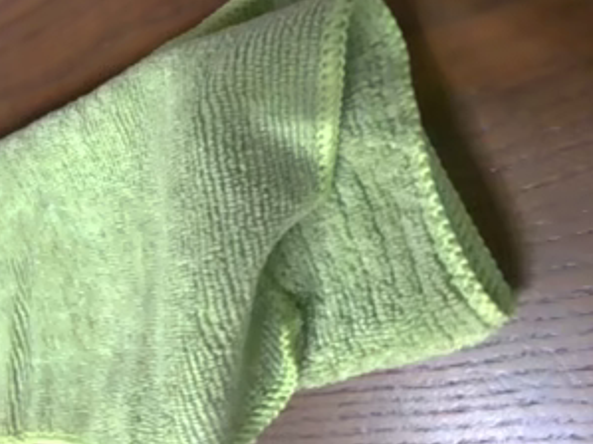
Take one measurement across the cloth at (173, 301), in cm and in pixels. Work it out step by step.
Physical size ≈ 10.4 cm
Opposite edges: (57, 112), (255, 434)
Apparent size = √((255 - 57)² + (434 - 112)²) = 378 px
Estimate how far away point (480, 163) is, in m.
0.139
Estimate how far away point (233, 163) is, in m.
0.144
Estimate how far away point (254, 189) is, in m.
0.143
